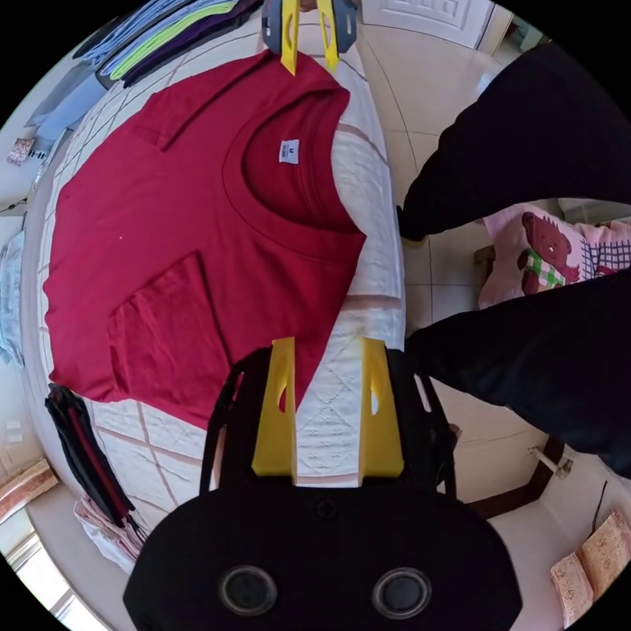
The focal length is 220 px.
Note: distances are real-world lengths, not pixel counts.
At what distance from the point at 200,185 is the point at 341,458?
13.42 inches

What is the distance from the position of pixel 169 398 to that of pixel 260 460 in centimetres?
22.3

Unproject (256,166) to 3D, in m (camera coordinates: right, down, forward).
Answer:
(-0.059, -0.153, 0.188)

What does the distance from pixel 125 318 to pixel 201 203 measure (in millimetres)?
175

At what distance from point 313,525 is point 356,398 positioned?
0.172 metres

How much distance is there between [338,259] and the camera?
0.189m

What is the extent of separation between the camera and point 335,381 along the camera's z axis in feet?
0.657

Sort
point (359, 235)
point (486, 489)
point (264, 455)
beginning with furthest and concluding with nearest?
1. point (486, 489)
2. point (359, 235)
3. point (264, 455)

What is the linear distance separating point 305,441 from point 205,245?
0.230 meters

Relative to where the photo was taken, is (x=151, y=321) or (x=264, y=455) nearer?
(x=264, y=455)

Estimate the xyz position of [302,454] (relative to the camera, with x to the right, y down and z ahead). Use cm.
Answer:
(-1.5, 15.1, 20.4)

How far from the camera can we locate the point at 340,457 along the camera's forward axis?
7.99 inches

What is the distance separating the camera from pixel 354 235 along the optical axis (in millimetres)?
188

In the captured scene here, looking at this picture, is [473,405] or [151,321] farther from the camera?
[473,405]

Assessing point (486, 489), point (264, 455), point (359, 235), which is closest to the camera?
point (264, 455)

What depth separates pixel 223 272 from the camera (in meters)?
0.199

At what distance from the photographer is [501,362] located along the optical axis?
8.12 inches

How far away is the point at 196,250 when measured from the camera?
0.201 metres

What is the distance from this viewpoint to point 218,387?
201mm

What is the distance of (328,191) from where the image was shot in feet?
0.613

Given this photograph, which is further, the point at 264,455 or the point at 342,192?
the point at 342,192

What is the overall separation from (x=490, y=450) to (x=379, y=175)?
133.6 cm

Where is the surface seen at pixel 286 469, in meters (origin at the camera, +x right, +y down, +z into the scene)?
(-0.009, 0.048, 0.057)
